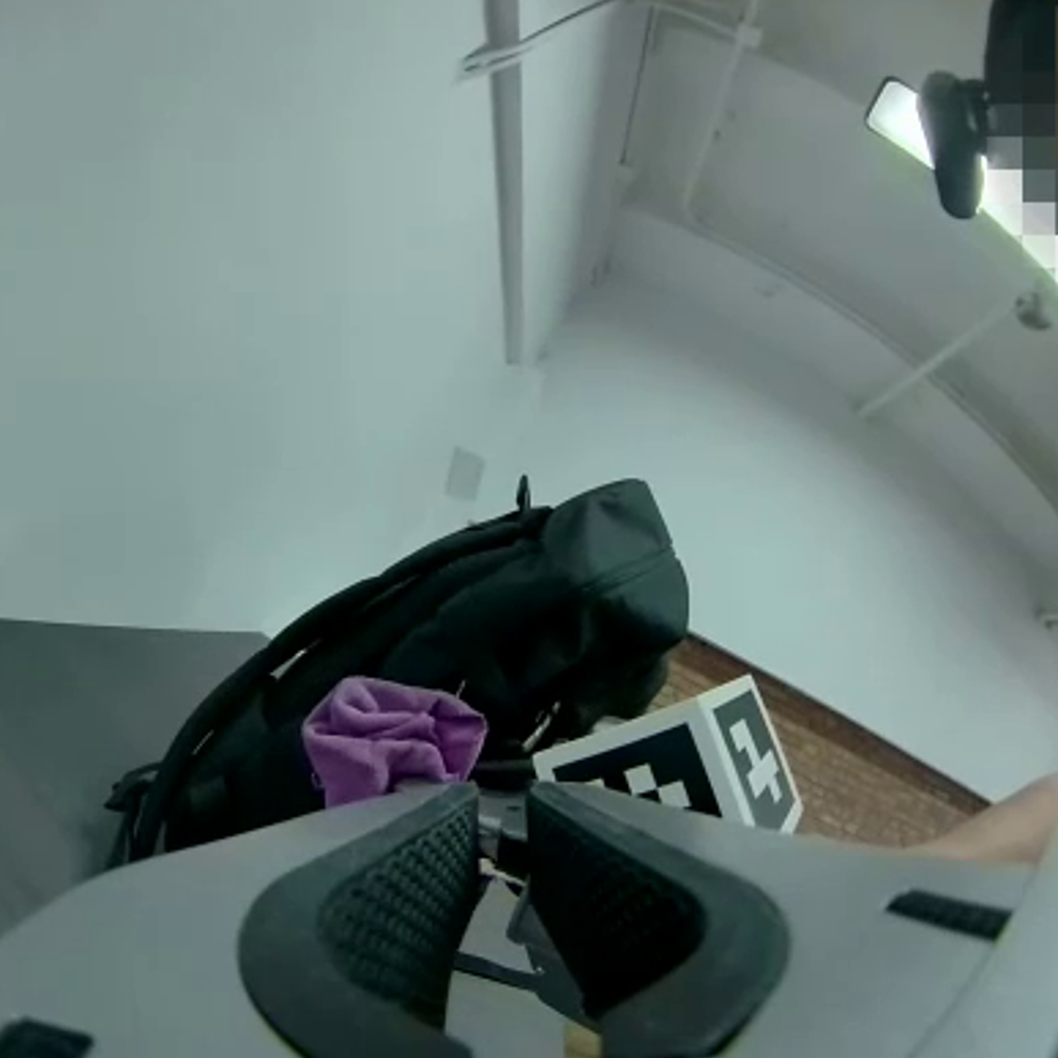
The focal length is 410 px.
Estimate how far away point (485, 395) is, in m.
1.692
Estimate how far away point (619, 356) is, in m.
1.929
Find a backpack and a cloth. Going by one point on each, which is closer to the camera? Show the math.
Backpack: pixel (468, 624), depth ≈ 26.1 cm
Cloth: pixel (389, 734), depth ≈ 22.7 cm
Depths: 22.7 < 26.1
Answer: cloth
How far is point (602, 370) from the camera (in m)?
1.920
